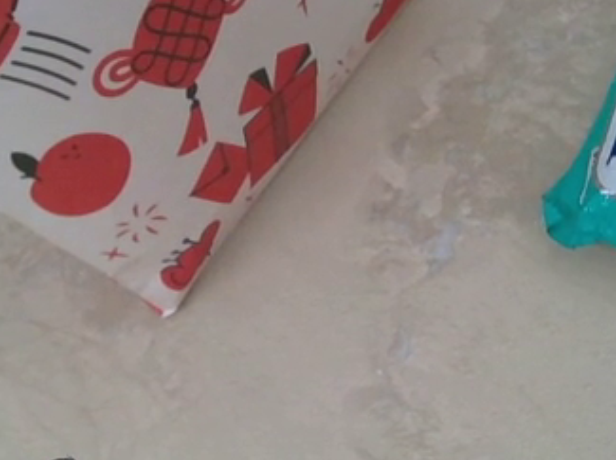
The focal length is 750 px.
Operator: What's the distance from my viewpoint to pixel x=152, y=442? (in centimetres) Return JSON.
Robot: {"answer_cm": 32.1}
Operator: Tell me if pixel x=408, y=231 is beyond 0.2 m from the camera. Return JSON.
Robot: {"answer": true}
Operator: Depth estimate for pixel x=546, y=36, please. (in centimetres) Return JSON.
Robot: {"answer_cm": 32.7}
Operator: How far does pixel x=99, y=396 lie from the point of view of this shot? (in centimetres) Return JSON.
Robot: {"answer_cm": 34.1}
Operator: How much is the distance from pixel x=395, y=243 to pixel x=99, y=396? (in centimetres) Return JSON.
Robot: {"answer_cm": 15.3}
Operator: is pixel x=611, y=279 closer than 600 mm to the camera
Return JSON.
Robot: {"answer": true}
